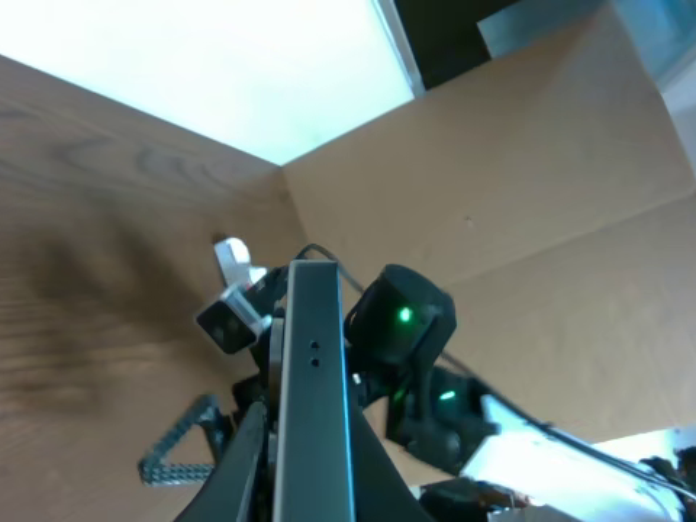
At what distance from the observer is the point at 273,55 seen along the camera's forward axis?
2.241 feet

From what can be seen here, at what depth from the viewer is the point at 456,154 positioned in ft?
3.388

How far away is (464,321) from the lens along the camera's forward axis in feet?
3.428

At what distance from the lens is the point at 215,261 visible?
0.709 metres

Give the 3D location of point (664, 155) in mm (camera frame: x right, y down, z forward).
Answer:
(593, -198, 914)

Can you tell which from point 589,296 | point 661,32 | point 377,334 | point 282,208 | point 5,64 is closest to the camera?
point 377,334

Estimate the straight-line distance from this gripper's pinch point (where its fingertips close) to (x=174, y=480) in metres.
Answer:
0.258

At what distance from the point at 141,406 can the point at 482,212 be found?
785 mm

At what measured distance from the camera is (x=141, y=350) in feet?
1.631

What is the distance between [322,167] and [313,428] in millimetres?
1085

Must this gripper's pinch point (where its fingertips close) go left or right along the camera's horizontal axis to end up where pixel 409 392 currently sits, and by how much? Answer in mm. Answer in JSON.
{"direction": "right", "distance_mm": 55}

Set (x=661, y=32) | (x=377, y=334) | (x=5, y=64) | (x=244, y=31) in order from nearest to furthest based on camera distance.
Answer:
(x=377, y=334), (x=5, y=64), (x=244, y=31), (x=661, y=32)

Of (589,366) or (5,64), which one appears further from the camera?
(589,366)

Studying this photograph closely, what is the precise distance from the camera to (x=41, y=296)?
405 millimetres

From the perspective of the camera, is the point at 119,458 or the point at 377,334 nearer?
the point at 377,334

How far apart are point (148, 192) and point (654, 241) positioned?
90.8cm

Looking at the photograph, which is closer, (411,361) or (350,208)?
(411,361)

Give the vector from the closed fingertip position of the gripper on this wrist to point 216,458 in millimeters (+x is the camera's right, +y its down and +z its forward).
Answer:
(-90, 111, 244)

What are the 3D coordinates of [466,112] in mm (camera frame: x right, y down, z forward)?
(250, -317, 1020)

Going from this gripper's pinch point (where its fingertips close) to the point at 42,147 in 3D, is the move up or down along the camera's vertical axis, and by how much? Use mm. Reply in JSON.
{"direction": "up", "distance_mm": 152}

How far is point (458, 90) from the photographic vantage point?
102.4 centimetres

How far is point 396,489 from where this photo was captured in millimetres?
63

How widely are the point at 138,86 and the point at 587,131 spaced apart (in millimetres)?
824

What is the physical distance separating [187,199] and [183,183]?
1.06 inches

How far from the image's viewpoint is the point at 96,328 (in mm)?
450

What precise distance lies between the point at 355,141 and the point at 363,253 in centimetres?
26.0

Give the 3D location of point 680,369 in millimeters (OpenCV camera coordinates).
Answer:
(630, 205, 925)
